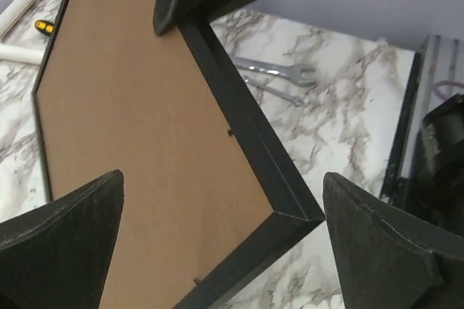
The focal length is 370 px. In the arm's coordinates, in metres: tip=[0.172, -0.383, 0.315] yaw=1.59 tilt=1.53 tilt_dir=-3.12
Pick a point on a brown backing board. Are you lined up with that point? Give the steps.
Brown backing board: at (126, 103)
Spot straight below the gripper: (229, 241)
Gap right in the image ≈ -0.092 m
Gap up in the image ≈ 0.137 m
Image right, in the arm's axes = (cos(yaw), sin(yaw)) = (cos(1.59), sin(1.59)) = (-0.019, 1.000)
Image up, in the arm's axes = (-sin(yaw), cos(yaw)) = (-1.000, -0.019)
Move = gap right × image right + gap up × image up = -0.092 × (-0.019, 1.000) + 0.137 × (-1.000, -0.019) = (-0.135, -0.095) m
Goal = tip + move = (0.172, -0.383) + (-0.135, -0.095) = (0.037, -0.478) m
Length of the move = √((-0.135)² + (-0.095)²) = 0.165 m
Lined up (within 0.02 m)? 0.165 ≥ 0.02, so no
